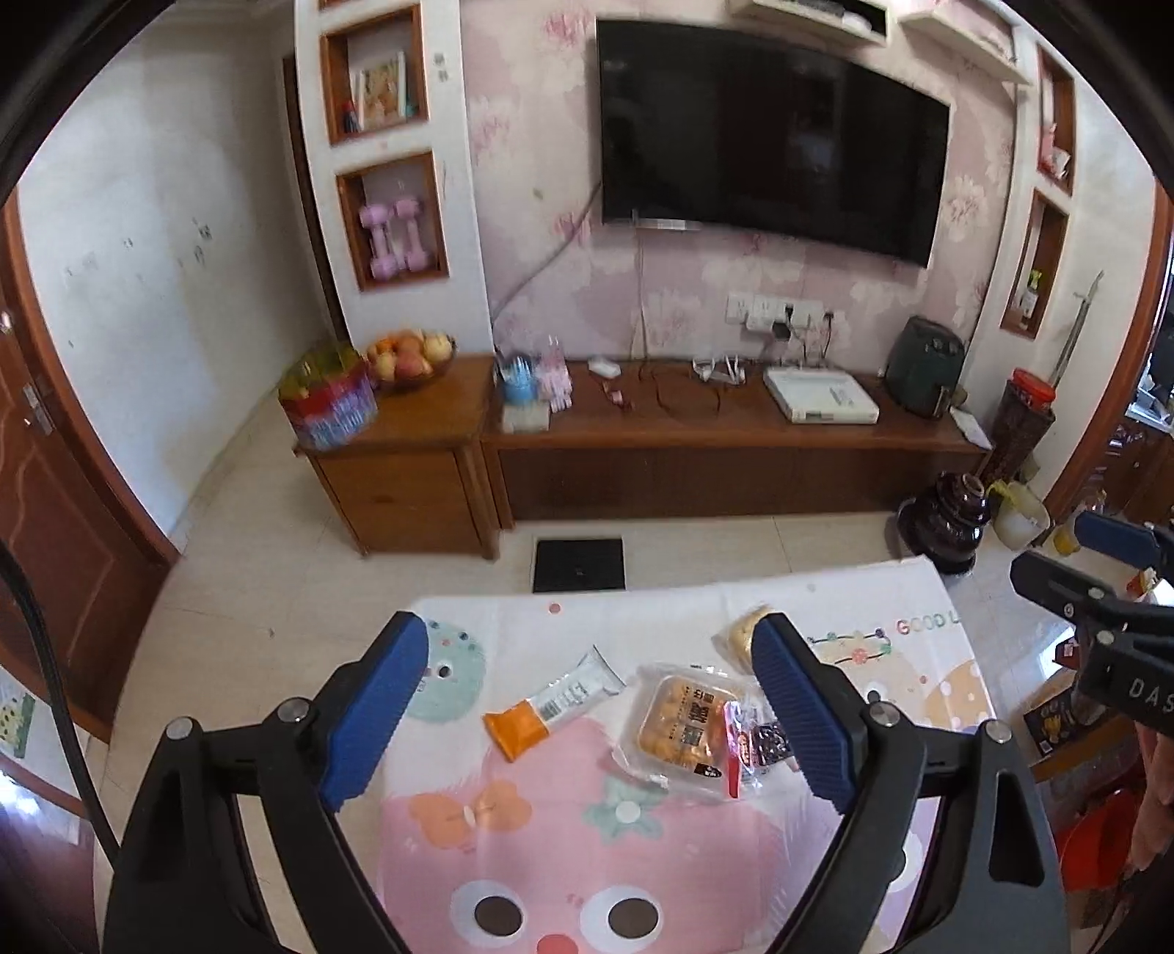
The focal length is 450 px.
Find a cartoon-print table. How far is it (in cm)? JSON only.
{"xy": [513, 830], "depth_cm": 31.2}
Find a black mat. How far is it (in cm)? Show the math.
Position in the image: (581, 565)
Endpoints: (533, 566), (624, 563)
Size in pixels = sqrt((624 - 533)**2 + (566 - 563)**2) = 91 px
True size ~ 26.5 cm
Depth = focal length * true size / size in pixels = 450 * 26.5 / 91 = 131.0 cm
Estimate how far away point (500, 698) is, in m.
0.404
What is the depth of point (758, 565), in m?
1.286
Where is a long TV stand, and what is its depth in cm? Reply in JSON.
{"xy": [735, 461], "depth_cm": 122.2}
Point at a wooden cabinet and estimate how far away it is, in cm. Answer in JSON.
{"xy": [409, 483], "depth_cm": 111.2}
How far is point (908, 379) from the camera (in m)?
1.196
